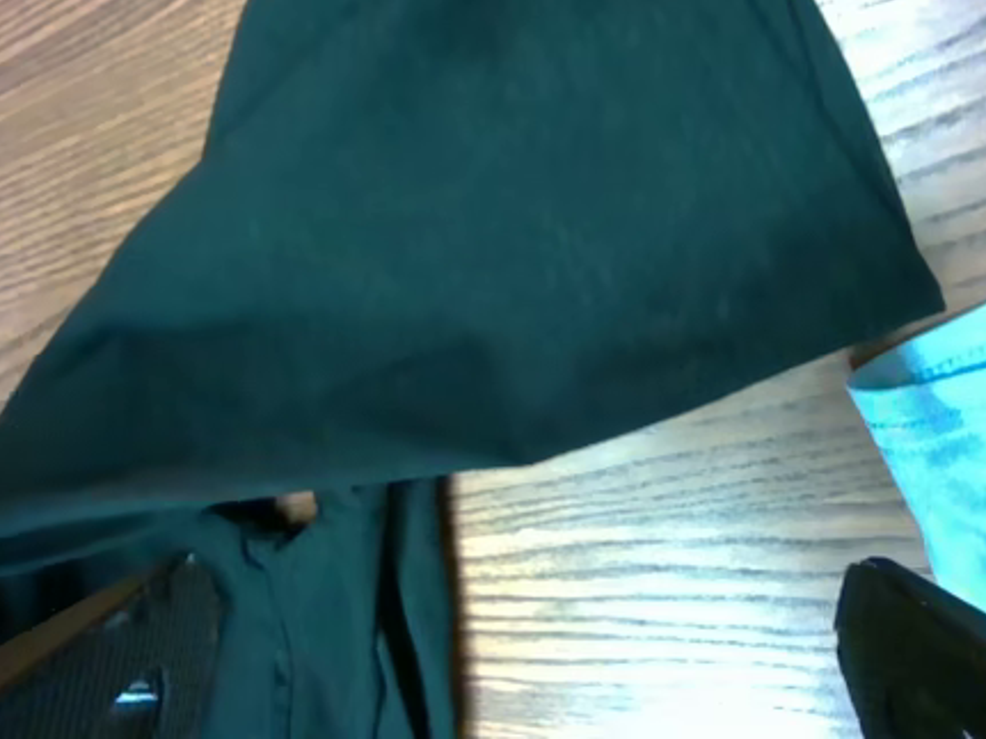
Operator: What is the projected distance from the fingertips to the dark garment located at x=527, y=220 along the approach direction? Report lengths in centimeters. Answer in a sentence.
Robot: For the fingertips to be even with the dark garment located at x=527, y=220, the arm must advance 14.4 centimeters.
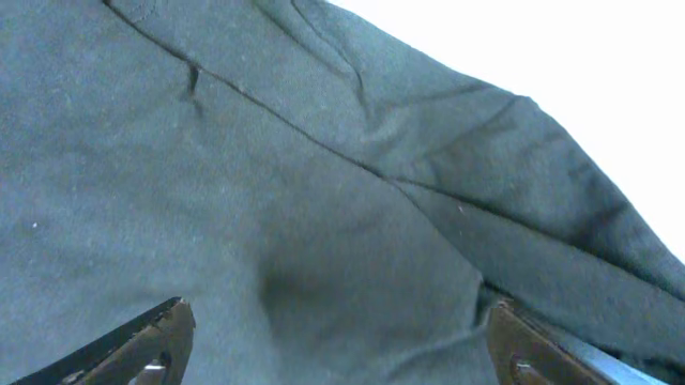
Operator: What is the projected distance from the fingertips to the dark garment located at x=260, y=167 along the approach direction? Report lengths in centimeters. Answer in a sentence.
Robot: For the fingertips to be even with the dark garment located at x=260, y=167, the arm must advance 6.6 centimeters.
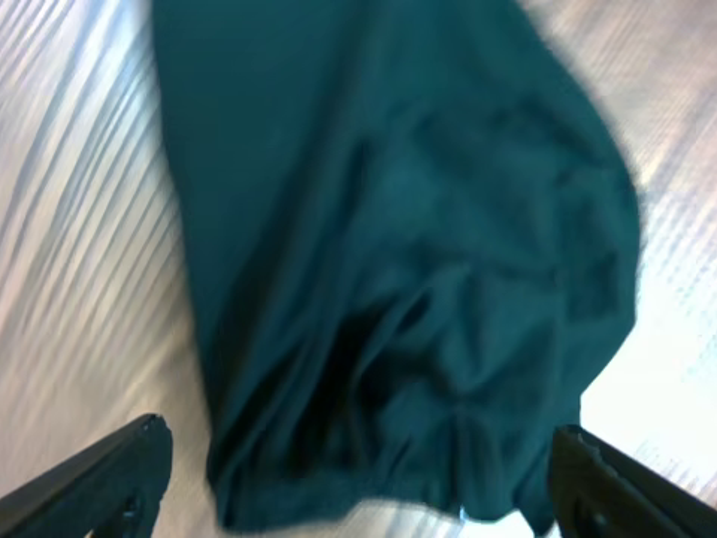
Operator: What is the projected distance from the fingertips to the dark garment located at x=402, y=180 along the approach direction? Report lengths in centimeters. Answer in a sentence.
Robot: For the fingertips to be even with the dark garment located at x=402, y=180, the arm must advance 18.0 centimeters.
